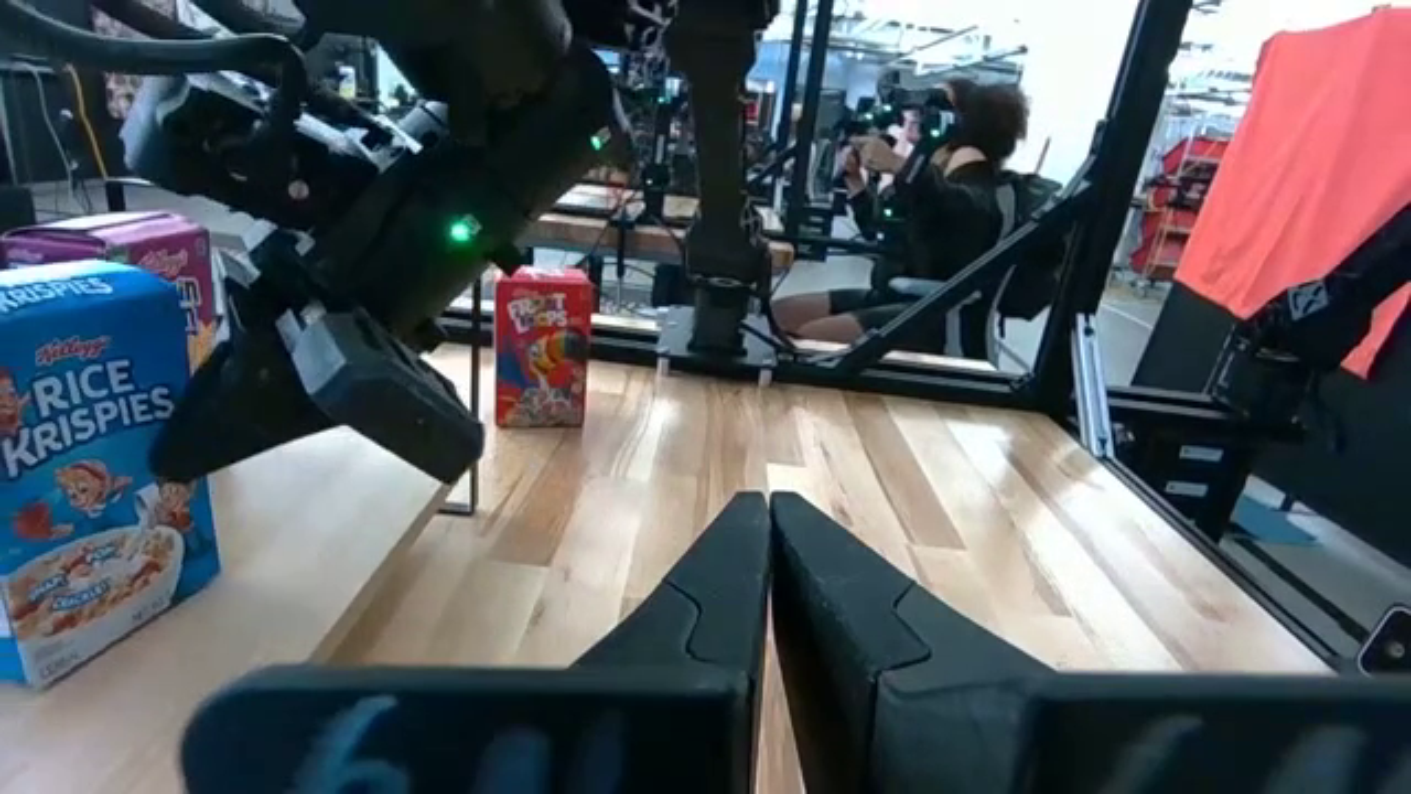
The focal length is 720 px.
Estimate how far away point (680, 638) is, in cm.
6.2
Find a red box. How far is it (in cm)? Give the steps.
Location: (541, 298)
Opposite edges: (543, 272), (543, 426)
Span in the image = 426 - 272 = 154 px
Physical span: about 12.6 cm
Distance = focal length * physical span / span in the image = 720 * 12.6 / 154 = 58.9 cm
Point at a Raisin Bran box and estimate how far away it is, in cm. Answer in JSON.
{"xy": [155, 241], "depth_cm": 33.3}
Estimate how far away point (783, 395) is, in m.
0.726
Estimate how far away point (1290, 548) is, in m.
2.486
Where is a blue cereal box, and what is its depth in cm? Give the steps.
Location: (104, 528)
Opposite edges: (109, 265), (109, 645)
Span in the image = 645 - 265 = 380 px
Physical span: about 13.4 cm
Distance = focal length * physical span / span in the image = 720 * 13.4 / 380 = 25.4 cm
